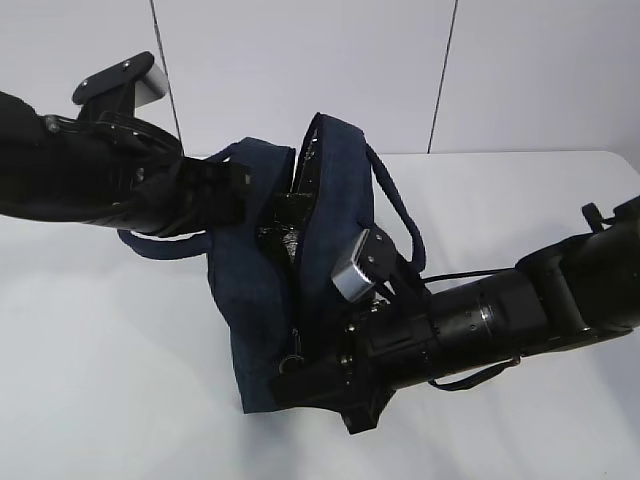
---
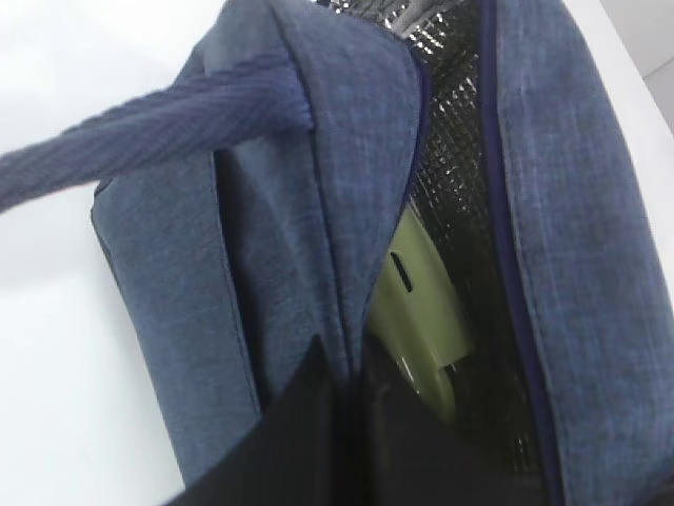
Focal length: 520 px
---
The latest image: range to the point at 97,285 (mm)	236
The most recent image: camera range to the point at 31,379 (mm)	212
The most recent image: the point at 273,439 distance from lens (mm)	76
